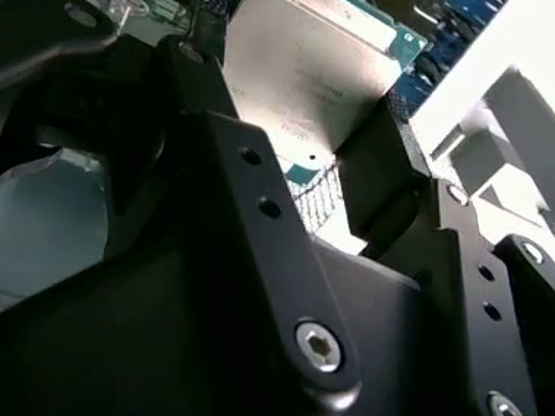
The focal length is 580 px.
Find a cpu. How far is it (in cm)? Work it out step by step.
Location: (308, 60)
Edge pixels: (236, 7), (365, 112)
Apparent size = sqrt((365 - 236)**2 + (112 - 7)**2) = 166 px
Real size ~ 4.3 cm
Depth = focal length * real size / apparent size = 580 * 4.3 / 166 = 15.0 cm
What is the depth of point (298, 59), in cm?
14.3
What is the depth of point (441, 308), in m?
0.094
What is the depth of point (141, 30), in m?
0.351
